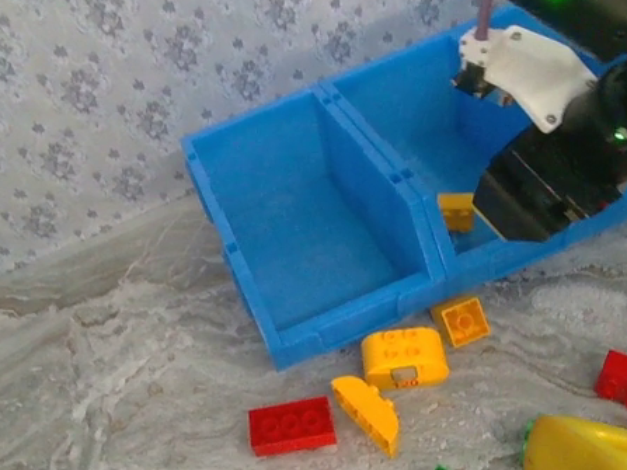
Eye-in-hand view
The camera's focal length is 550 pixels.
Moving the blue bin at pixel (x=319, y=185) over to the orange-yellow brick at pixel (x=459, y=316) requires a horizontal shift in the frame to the right.
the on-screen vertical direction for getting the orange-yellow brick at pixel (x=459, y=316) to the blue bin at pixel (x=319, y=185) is up
